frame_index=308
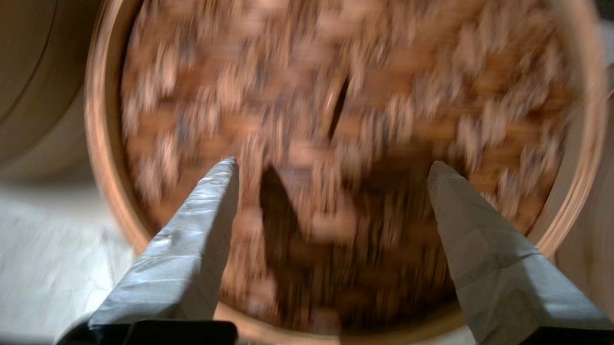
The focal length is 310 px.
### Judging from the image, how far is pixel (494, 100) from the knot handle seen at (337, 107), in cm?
7.9

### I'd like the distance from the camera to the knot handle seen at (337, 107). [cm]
16.2

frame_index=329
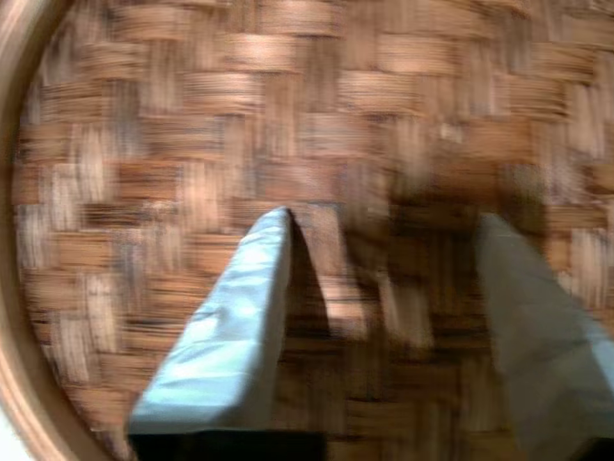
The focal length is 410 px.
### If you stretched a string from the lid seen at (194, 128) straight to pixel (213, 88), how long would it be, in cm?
1.5

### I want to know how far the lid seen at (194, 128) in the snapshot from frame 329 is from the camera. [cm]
14.7

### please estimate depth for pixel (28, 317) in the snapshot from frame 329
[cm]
16.2

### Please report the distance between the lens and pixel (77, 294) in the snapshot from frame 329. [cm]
15.9

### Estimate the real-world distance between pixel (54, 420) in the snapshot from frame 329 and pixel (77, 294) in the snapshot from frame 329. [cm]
4.4

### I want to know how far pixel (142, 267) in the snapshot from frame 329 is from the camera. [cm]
15.4

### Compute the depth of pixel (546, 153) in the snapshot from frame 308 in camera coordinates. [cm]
15.5

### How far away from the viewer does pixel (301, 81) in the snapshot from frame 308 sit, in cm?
16.4

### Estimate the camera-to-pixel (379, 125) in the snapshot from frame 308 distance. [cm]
16.1

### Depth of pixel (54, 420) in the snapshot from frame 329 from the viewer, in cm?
15.4

